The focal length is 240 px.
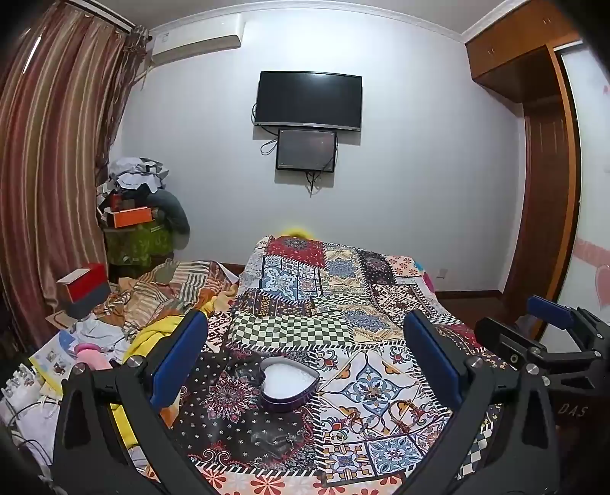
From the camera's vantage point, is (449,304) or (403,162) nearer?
(403,162)

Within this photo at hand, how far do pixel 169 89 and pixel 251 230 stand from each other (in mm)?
1449

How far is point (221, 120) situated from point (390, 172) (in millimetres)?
1304

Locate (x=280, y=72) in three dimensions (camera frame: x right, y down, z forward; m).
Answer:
(-0.182, -1.230, 1.327)

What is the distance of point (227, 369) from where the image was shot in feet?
1.135

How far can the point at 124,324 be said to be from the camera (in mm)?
584

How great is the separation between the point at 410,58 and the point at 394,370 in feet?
6.818

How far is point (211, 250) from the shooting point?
1.757m

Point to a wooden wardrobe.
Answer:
(549, 190)

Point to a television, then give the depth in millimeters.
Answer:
(308, 101), 1388 millimeters

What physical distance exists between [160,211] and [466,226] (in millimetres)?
2399

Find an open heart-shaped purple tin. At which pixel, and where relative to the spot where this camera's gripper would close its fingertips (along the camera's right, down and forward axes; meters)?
[288,385], offset (-0.027, 0.185, 0.190)

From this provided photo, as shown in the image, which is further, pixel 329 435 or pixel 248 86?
pixel 248 86

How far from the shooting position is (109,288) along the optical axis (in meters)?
0.858

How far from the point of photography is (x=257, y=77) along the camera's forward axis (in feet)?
4.552

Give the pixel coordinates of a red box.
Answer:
(86, 284)

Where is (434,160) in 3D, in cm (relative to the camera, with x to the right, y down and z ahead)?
(98.8, -65.6, 152.0)

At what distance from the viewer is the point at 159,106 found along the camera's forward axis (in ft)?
4.683

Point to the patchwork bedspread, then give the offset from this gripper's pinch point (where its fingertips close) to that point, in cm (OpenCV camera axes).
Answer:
(343, 289), offset (13.0, 11.8, 67.1)

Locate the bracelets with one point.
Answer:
[403,415]

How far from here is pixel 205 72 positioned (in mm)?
1364

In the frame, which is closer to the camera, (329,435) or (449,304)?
(329,435)

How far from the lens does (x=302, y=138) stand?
145.5cm
